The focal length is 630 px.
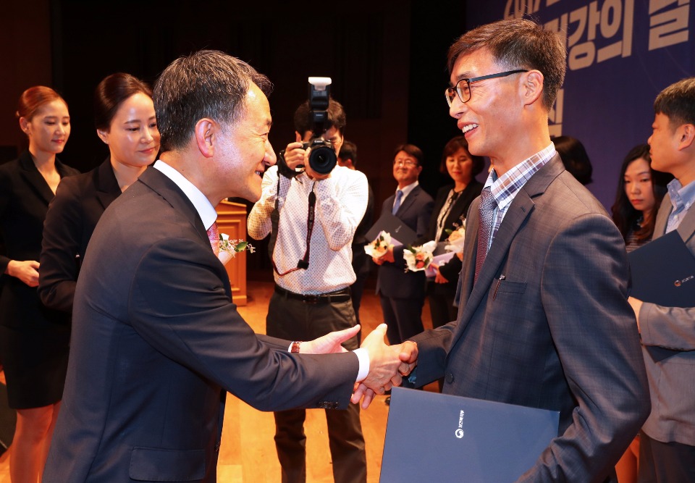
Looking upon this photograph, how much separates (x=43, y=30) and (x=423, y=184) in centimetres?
490

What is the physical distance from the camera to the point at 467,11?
7.02 meters

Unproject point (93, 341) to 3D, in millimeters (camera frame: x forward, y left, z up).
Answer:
(1354, 543, -213)

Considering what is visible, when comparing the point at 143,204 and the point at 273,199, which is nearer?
the point at 143,204

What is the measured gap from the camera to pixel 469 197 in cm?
436

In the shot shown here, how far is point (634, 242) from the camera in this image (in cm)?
279

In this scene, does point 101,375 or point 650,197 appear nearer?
point 101,375

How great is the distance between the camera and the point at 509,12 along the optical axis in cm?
547

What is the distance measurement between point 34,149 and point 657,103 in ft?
9.04

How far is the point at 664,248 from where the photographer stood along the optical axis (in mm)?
2059

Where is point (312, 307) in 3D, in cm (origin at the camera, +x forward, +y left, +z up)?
(288, 16, -30)

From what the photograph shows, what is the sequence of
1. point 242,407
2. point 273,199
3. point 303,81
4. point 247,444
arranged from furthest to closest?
point 303,81 > point 242,407 > point 247,444 > point 273,199

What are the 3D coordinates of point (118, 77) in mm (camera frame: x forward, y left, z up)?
(2541, 918, 658)

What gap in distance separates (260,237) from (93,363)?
6.03ft

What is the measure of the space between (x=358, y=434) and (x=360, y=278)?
1886 millimetres

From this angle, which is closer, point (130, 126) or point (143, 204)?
point (143, 204)

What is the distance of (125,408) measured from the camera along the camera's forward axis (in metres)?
1.34

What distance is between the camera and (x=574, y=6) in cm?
411

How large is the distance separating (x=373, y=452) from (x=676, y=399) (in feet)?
6.49

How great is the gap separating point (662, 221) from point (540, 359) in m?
1.31

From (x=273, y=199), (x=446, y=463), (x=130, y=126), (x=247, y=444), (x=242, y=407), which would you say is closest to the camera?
(x=446, y=463)

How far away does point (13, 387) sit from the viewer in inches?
106

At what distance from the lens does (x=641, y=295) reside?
7.16 ft
